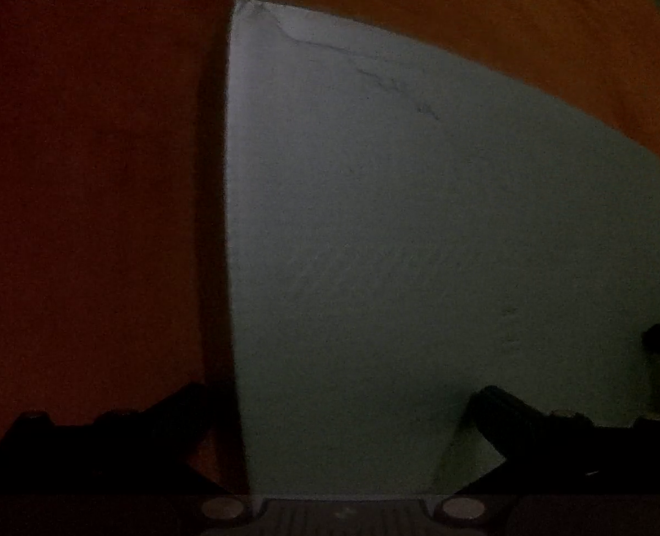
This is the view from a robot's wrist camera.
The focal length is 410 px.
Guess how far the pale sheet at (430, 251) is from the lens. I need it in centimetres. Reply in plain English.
The camera is separated from the pale sheet at (430, 251) by 13.7 cm.
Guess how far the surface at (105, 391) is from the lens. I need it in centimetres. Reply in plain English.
The distance between the camera and the surface at (105, 391) comes out to 12.0 cm.
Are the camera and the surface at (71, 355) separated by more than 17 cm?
No
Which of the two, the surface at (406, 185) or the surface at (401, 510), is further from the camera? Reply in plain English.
Of the surface at (406, 185) and the surface at (401, 510), the camera is farther from the surface at (406, 185).
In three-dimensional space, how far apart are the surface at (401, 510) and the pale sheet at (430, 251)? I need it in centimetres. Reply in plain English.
The surface at (401, 510) and the pale sheet at (430, 251) are 9.5 cm apart.
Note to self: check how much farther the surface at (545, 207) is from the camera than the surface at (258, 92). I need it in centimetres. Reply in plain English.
Measured from the camera, the surface at (545, 207) sits behind the surface at (258, 92) by 2.9 cm.
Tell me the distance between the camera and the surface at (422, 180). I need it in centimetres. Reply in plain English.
The distance between the lens and the surface at (422, 180) is 14.1 cm.
